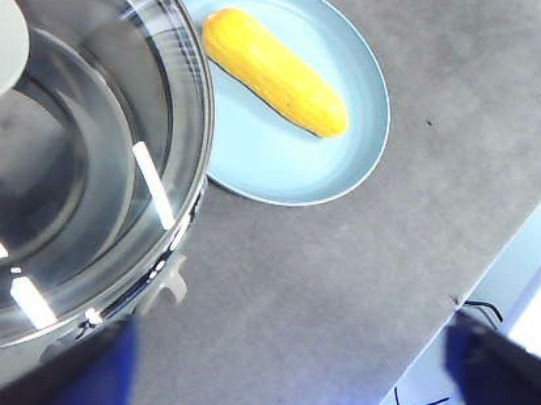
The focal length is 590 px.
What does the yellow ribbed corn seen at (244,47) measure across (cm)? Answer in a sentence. For the yellow ribbed corn seen at (244,47), the width is 4.2 cm.
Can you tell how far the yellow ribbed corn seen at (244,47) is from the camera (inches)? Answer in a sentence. The distance from the camera to the yellow ribbed corn seen at (244,47) is 17.6 in.
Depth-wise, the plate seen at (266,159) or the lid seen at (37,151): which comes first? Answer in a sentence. Measured from the camera, the closer of the plate seen at (266,159) and the lid seen at (37,151) is the lid.
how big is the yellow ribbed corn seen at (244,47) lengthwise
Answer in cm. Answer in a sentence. The real-world length of the yellow ribbed corn seen at (244,47) comes to approximately 13.6 cm.
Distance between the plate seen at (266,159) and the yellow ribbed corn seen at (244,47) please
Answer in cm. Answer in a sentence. The real-world distance between the plate seen at (266,159) and the yellow ribbed corn seen at (244,47) is approximately 8.5 cm.
